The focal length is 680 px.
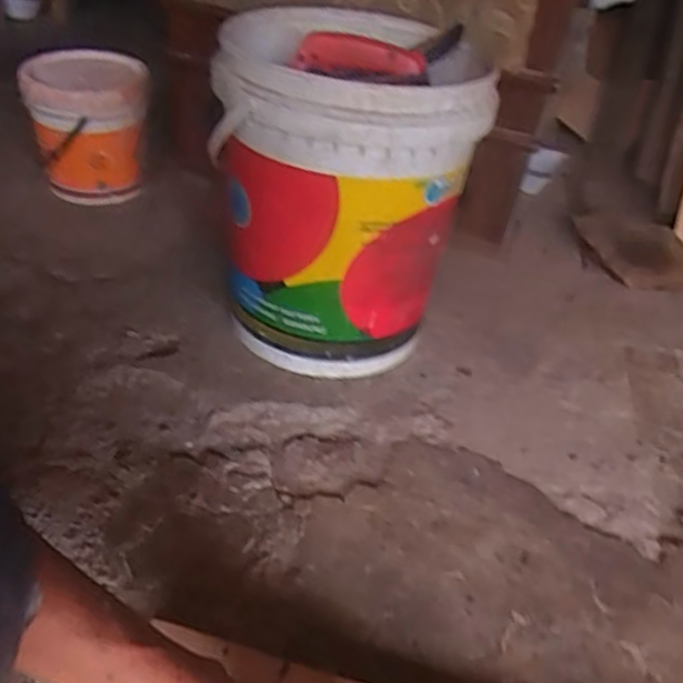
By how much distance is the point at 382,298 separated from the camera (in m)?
0.80

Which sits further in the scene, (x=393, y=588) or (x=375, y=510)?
(x=375, y=510)

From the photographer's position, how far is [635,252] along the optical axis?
1164mm

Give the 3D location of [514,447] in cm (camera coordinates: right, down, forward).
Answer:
(20.4, 12.4, 80.6)

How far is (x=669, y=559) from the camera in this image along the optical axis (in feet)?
2.31

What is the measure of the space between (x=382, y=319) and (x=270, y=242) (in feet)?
0.54

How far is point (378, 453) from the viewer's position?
777 millimetres

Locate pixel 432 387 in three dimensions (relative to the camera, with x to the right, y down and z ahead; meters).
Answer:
(0.117, 0.059, 0.880)

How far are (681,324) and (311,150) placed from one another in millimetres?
689

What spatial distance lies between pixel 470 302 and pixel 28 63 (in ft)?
2.52

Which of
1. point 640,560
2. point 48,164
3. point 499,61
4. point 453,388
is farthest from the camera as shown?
point 48,164

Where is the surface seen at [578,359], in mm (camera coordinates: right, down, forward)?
(326, 25, 946)

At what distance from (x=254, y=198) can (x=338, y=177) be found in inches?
4.11

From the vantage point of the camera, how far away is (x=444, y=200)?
29.79 inches

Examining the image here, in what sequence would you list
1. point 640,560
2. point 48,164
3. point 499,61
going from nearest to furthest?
point 640,560 < point 499,61 < point 48,164

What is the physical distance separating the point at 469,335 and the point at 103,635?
0.67m

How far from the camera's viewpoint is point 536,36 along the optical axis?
3.035ft

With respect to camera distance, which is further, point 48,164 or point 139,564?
point 48,164

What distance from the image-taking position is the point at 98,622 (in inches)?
16.10

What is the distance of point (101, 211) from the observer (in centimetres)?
111.3

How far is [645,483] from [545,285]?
1.327 ft

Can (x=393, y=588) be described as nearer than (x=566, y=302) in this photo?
Yes

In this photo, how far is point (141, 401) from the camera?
80.4 centimetres
